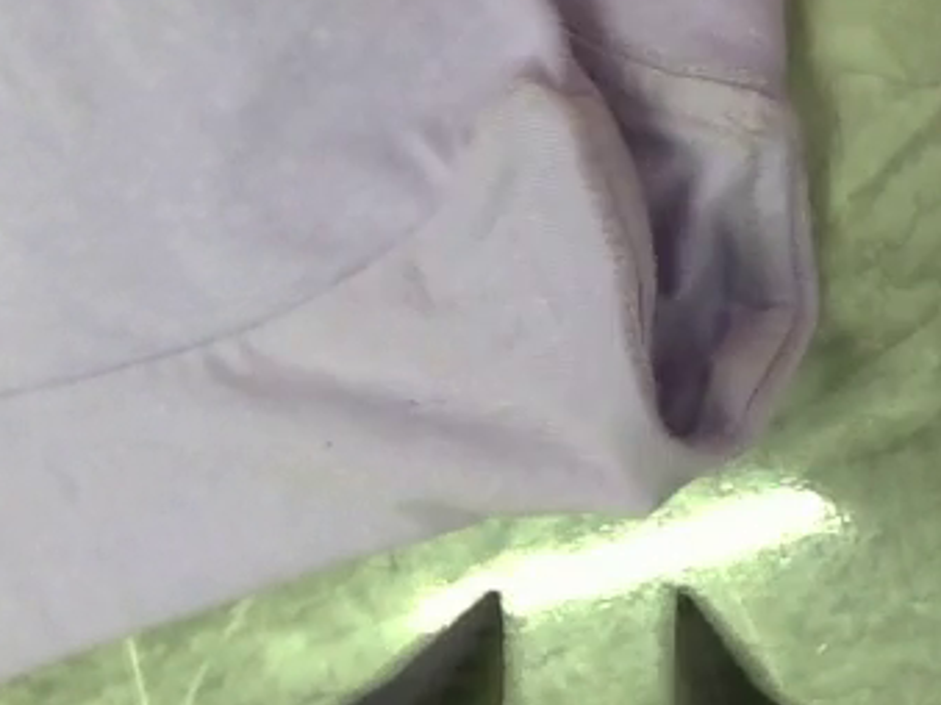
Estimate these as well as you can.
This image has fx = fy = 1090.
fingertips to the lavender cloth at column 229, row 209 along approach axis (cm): 9.3
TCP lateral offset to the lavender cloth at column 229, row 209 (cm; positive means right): -7.2
